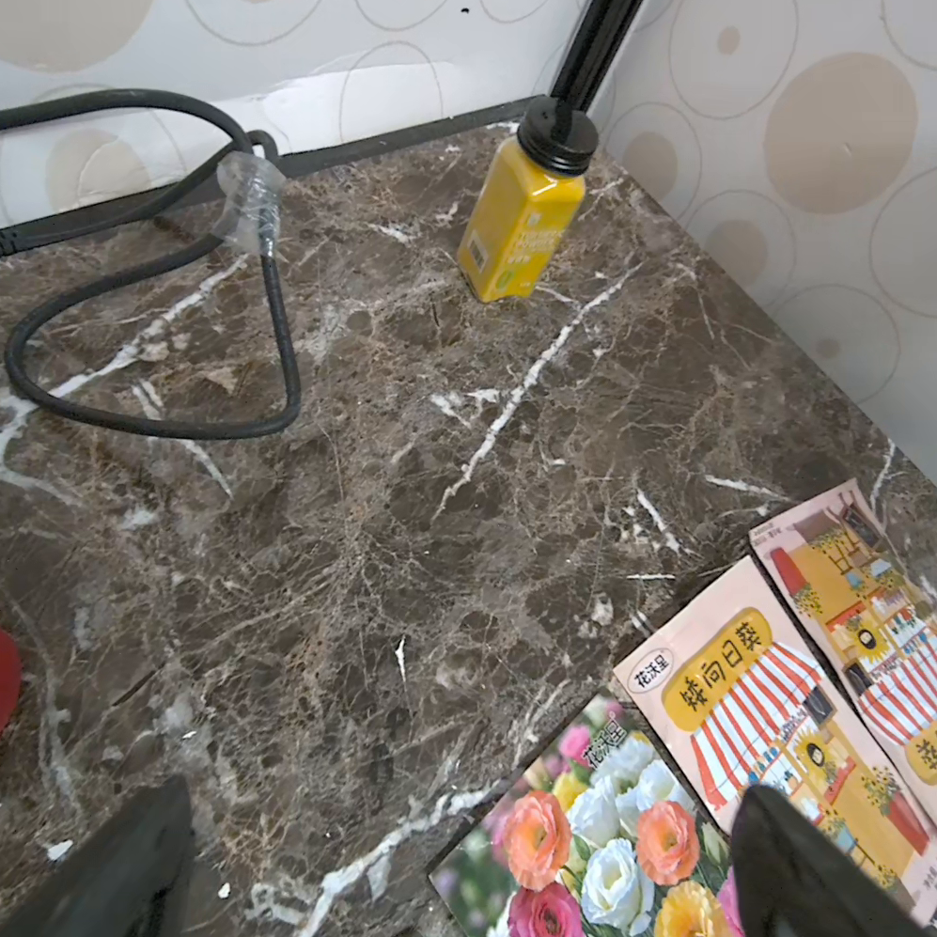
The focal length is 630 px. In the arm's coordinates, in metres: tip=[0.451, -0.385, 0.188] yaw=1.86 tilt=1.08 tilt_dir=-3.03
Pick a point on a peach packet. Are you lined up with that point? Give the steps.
Peach packet: at (867, 622)
Where the gripper would land, going straight down: (307, 876)
Offset right in the picture ≈ 0.316 m
Offset up in the picture ≈ 0.124 m
Picture right, in the arm's axes = (cos(yaw), sin(yaw)) = (cos(1.86), sin(1.86)) = (-0.285, 0.958)
Picture up, in the arm's axes = (-sin(yaw), cos(yaw)) = (-0.958, -0.285)
Move = offset right × picture right + offset up × picture up = 0.316 × (-0.285, 0.958) + 0.124 × (-0.958, -0.285) = (-0.209, 0.267) m
New position = tip + move = (0.451, -0.385) + (-0.209, 0.267) = (0.242, -0.118) m
Length of the move = √((-0.209)² + 0.267²) = 0.339 m
Lined up (within 0.02 m)? 0.339 ≥ 0.02, so no
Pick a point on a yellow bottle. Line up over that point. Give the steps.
Yellow bottle: at (520, 223)
Where the gripper would land, going straight down: (307, 876)
Offset right in the picture ≈ 0.072 m
Offset up in the picture ≈ 0.287 m
Picture right, in the arm's axes = (cos(yaw), sin(yaw)) = (cos(1.86), sin(1.86)) = (-0.285, 0.958)
Picture up, in the arm's axes = (-sin(yaw), cos(yaw)) = (-0.958, -0.285)
Move = offset right × picture right + offset up × picture up = 0.072 × (-0.285, 0.958) + 0.287 × (-0.958, -0.285) = (-0.295, -0.013) m
New position = tip + move = (0.451, -0.385) + (-0.295, -0.013) = (0.156, -0.398) m
Length of the move = √((-0.295)² + (-0.013)²) = 0.295 m
Lined up already (within 0.02 m)? 0.295 ≥ 0.02, so no
